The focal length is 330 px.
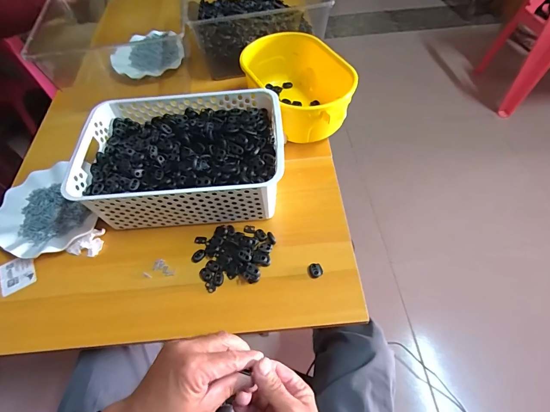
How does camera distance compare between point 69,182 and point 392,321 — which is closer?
point 69,182

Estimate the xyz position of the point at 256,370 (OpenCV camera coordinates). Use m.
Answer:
(-0.019, 0.170, 0.343)

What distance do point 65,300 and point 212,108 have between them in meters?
0.372

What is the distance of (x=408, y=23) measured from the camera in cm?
180.7

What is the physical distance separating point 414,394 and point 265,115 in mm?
759

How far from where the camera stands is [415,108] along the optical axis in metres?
1.448

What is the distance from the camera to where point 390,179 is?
120.0cm

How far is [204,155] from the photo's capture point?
1.803 ft

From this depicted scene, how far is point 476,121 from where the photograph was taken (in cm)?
137.9

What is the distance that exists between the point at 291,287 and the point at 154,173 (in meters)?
0.270

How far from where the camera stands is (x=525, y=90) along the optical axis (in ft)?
4.015

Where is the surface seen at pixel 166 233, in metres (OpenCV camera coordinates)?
(-0.175, 0.045, 0.534)

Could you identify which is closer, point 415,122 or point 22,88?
point 22,88

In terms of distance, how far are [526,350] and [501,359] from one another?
0.243 feet

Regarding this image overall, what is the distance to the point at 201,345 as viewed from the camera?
1.114 ft

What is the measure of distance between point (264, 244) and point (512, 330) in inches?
36.32

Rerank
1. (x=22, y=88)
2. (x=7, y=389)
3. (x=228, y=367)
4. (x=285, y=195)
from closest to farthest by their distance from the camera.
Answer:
(x=228, y=367) < (x=285, y=195) < (x=7, y=389) < (x=22, y=88)

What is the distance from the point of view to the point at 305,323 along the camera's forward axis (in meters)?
0.451

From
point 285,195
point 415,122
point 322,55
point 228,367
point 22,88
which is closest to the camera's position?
point 228,367

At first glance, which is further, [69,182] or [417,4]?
[417,4]

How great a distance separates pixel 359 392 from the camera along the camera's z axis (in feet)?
1.481

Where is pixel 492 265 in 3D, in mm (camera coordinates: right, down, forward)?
(697, 190, 1062)

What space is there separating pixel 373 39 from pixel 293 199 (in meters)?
1.356
